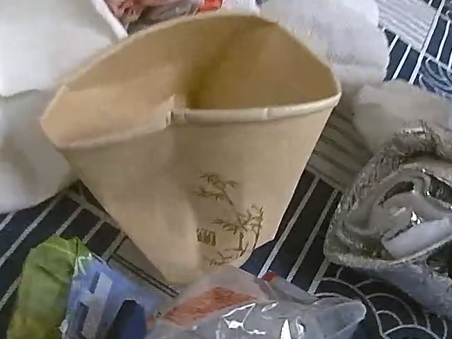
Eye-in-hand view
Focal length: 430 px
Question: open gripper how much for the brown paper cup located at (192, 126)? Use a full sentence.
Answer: A gripper closing on the brown paper cup located at (192, 126) needs an opening of about 7.8 centimeters.

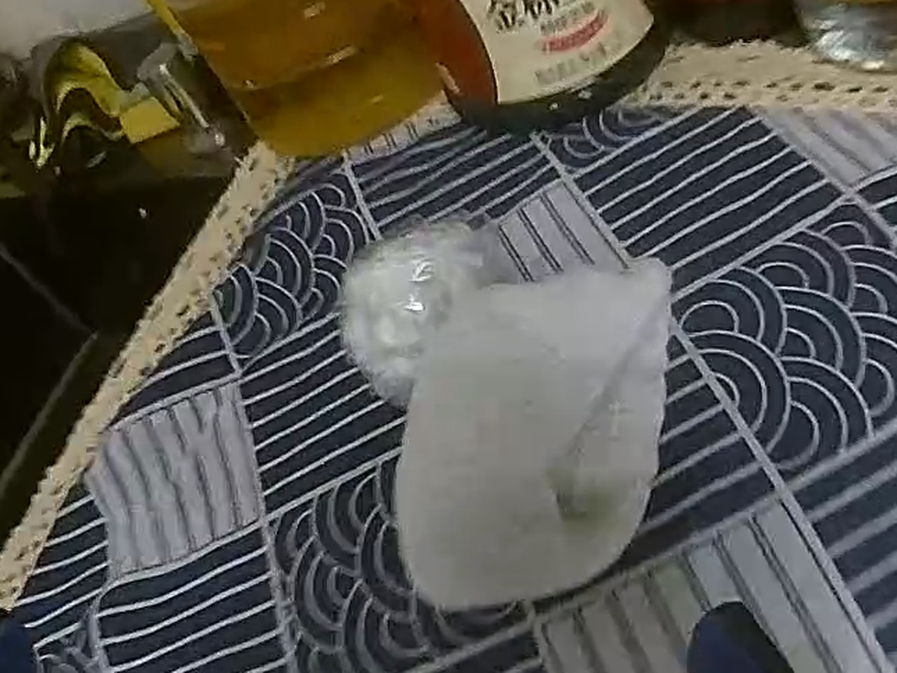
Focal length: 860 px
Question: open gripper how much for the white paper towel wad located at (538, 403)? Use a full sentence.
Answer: A gripper closing on the white paper towel wad located at (538, 403) needs an opening of about 6.4 centimeters.

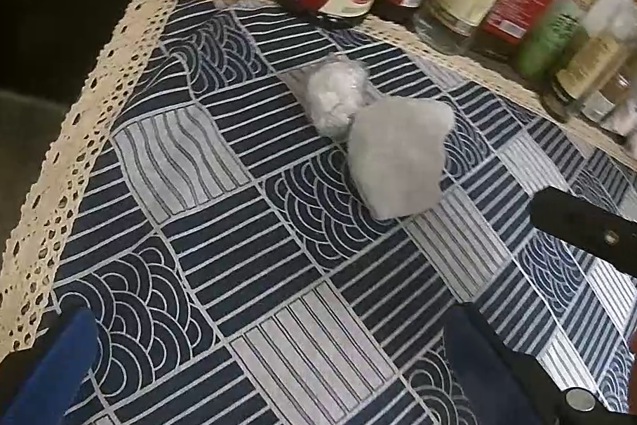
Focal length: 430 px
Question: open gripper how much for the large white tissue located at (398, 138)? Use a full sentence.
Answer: A gripper closing on the large white tissue located at (398, 138) needs an opening of about 6.5 centimeters.

